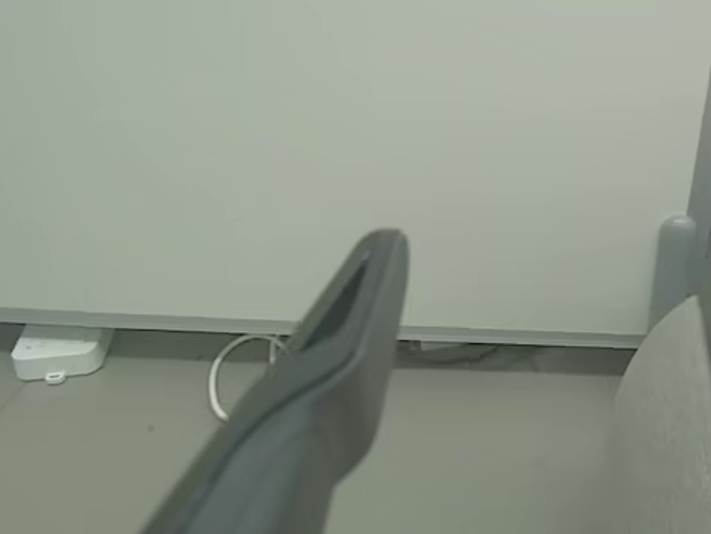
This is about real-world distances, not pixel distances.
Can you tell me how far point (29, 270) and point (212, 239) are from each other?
0.220 meters

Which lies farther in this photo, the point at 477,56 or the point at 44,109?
the point at 44,109

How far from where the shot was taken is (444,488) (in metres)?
0.770

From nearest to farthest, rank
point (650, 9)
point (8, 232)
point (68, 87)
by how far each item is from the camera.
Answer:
1. point (650, 9)
2. point (68, 87)
3. point (8, 232)

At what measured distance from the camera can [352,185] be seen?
0.786 meters

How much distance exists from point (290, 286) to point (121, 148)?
22.3 cm

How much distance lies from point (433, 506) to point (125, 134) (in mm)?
485

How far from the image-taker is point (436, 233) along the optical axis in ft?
2.617

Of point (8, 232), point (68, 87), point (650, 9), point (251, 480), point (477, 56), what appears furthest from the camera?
point (8, 232)

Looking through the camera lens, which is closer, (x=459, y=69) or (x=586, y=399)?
(x=459, y=69)

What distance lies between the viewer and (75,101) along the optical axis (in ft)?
2.636

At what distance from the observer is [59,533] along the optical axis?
2.589ft

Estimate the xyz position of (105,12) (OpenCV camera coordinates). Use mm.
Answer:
(-225, -237, 745)

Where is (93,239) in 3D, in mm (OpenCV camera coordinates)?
(-274, -32, 894)

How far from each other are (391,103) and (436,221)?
13.8 cm

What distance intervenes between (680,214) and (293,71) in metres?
0.416

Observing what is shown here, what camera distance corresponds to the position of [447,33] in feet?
2.221

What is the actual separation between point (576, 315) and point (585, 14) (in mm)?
347

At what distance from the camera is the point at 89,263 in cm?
91.5

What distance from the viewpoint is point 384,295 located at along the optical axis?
0.097 m

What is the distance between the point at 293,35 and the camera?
2.340ft

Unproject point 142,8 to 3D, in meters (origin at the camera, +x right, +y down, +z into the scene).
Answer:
(-0.192, -0.240, 0.734)

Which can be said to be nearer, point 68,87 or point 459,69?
point 459,69
